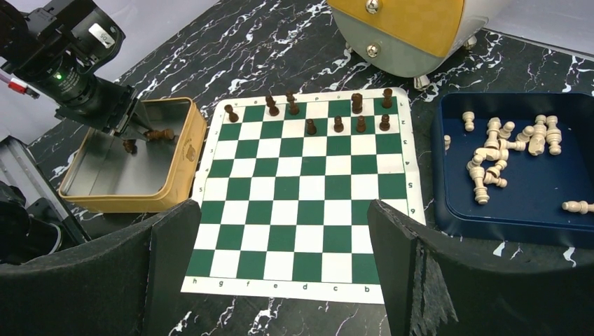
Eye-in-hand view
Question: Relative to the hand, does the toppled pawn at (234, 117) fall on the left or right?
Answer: Left

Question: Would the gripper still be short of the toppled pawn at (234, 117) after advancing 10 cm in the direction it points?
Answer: Yep

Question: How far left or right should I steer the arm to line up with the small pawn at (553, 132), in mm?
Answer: 351 mm right

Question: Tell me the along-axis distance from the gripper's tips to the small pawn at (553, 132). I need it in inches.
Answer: Approx. 8.2 in

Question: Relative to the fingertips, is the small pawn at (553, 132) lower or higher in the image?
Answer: Higher

